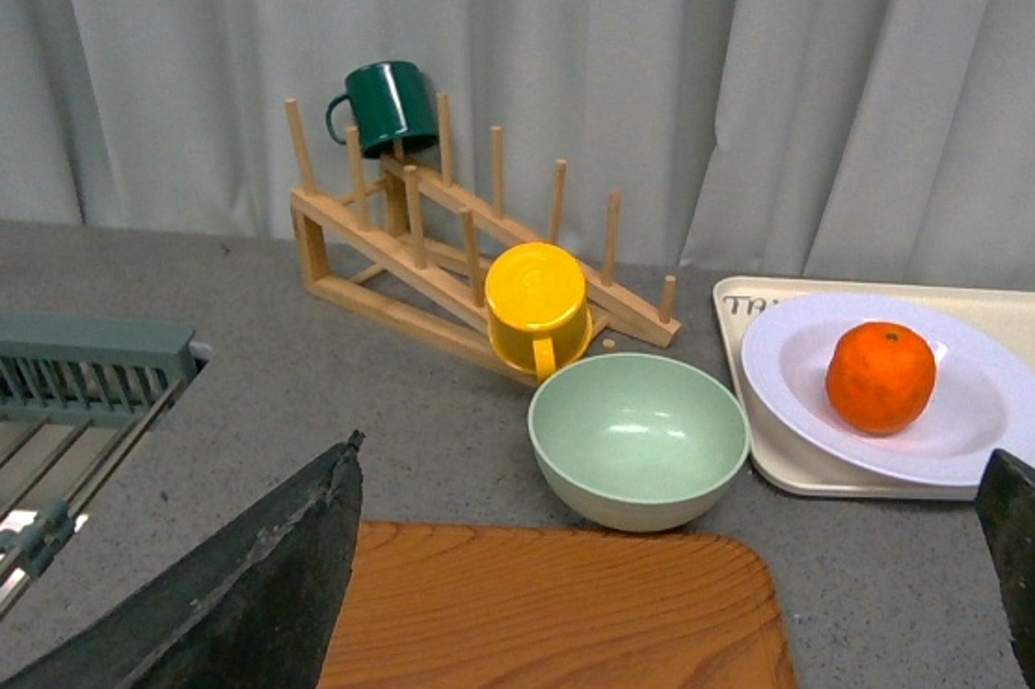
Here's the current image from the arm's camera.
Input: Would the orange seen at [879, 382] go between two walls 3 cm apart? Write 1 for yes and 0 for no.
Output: 0
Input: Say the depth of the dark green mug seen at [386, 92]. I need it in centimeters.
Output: 63.8 cm from the camera.
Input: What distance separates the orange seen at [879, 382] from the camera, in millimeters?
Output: 505 mm from the camera.
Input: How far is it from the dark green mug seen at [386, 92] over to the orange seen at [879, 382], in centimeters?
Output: Around 46.5 cm, point to point.
